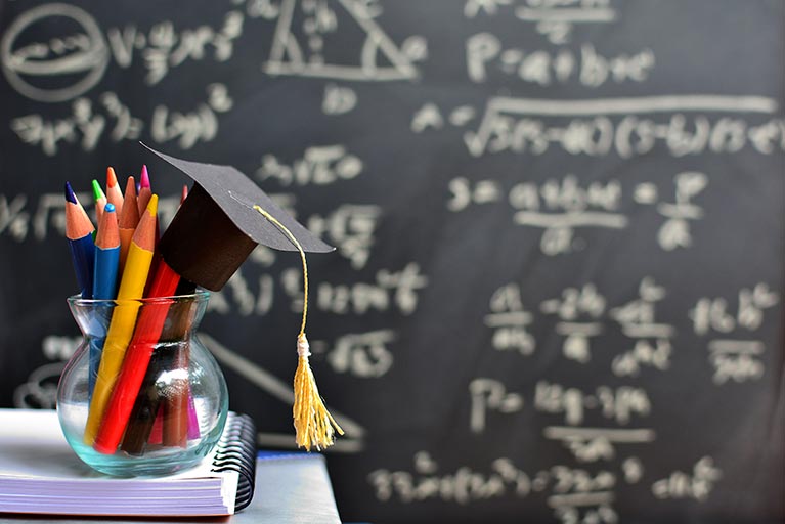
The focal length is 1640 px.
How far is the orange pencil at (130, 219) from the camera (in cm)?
52.0
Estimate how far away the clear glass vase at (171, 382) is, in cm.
51.1
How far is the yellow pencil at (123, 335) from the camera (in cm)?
51.0
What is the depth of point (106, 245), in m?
0.512
